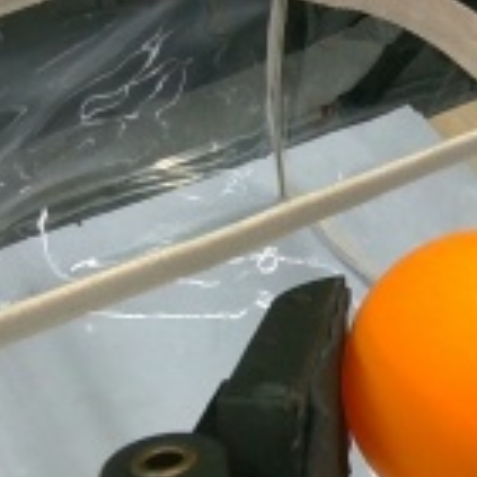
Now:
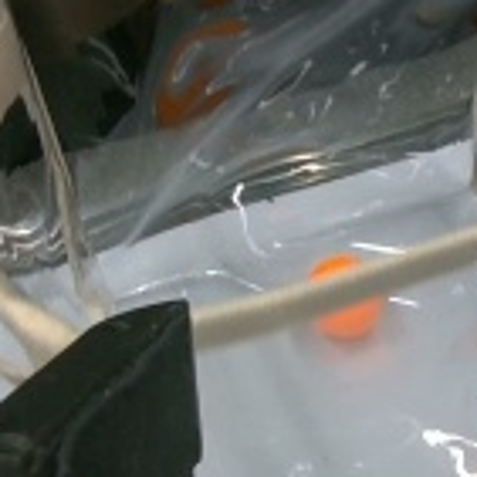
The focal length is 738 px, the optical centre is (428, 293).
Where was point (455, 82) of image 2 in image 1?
[243, 102]
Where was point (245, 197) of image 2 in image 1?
[49, 224]
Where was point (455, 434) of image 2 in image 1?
hidden
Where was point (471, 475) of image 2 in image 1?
hidden
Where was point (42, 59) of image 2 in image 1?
out of view
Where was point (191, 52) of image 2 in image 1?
out of view
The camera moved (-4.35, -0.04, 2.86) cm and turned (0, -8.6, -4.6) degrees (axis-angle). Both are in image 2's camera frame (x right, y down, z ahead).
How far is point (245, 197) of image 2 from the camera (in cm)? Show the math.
Match in image 1: (49, 224)
Lens distortion: small
Without the rotation = (49, 224) rotated by (0, 8.6, 4.6) degrees = (186, 204)
Disparity in x = 186 - 245 = -59 px
Pixels from centre = 186 - 428 = -242 px
Depth = (focal length * move right - pixels from centre * move ahead) / disparity = (738 * (-4.35) - (-242) * 2.86) / (-59) = (-3210.3 - (-692.12)) / (-59) = -2518.18 / (-59) = 42.7 cm
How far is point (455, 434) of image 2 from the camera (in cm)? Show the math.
Match in image 1: hidden, so can't triangulate
Depth by eye: about 35.2 cm
